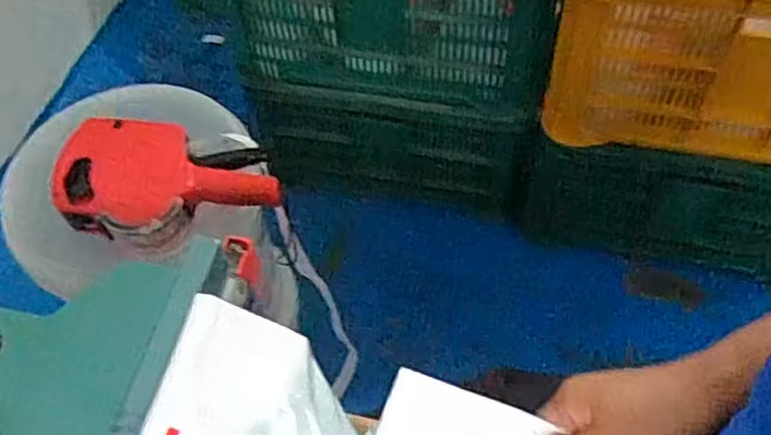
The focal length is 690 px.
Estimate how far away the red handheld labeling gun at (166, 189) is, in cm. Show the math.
Edges: (53, 170), (282, 202)
Actual span ≈ 23.3 cm
Span in pixels = √((282 − 53)² + (202 − 170)²) = 231 px
Depth = focal length × actual span ÷ span in pixels = 690 × 23.3 ÷ 231 = 69.6 cm
